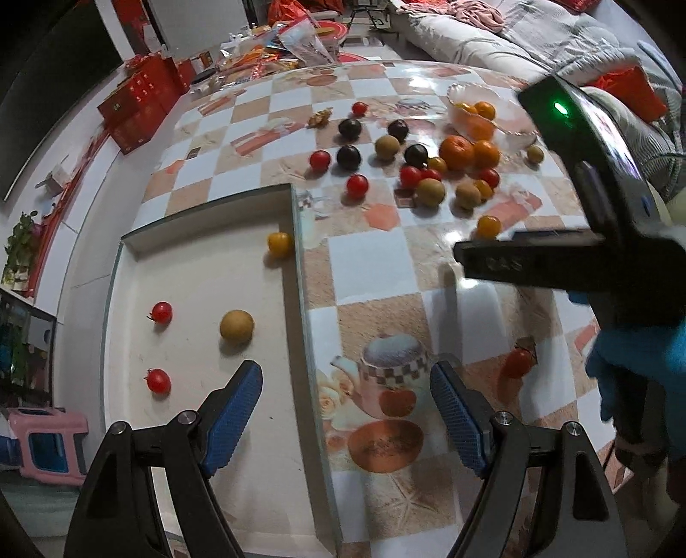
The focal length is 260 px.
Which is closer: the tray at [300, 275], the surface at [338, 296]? the tray at [300, 275]
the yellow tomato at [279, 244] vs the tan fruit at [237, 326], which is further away the yellow tomato
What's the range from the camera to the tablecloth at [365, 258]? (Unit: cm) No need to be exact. roughly 22 centimetres
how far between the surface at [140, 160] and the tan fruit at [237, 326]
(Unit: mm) roughly 1982 millimetres
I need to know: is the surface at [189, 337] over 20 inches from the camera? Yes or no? no
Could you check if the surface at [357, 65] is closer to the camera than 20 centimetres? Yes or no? no
